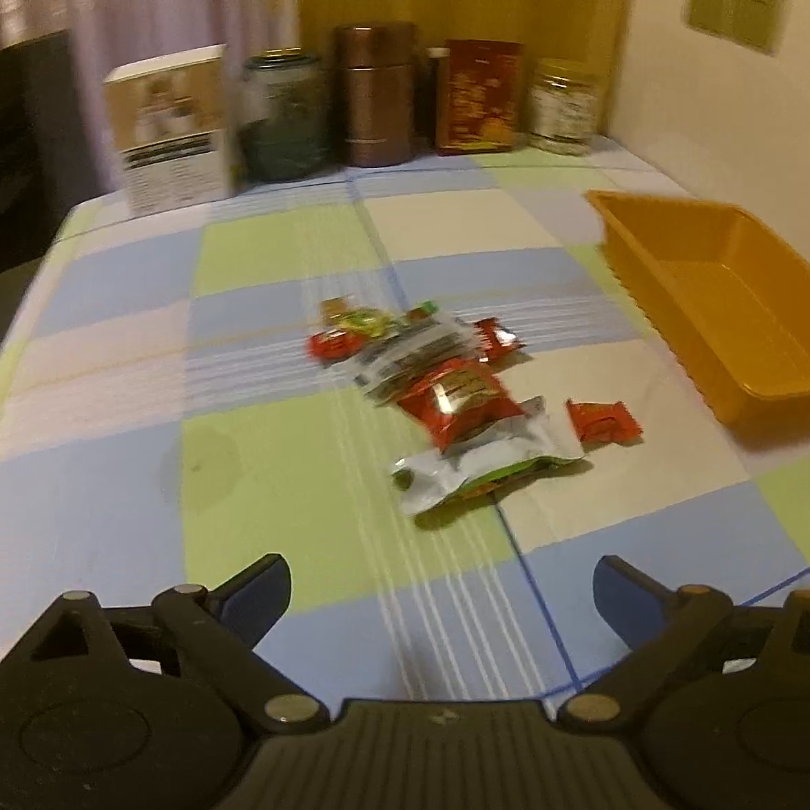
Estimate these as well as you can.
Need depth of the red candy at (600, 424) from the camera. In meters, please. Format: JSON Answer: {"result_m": 0.306}
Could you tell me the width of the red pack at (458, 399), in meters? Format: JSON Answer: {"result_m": 0.048}
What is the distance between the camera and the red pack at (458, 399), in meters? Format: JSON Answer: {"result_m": 0.265}
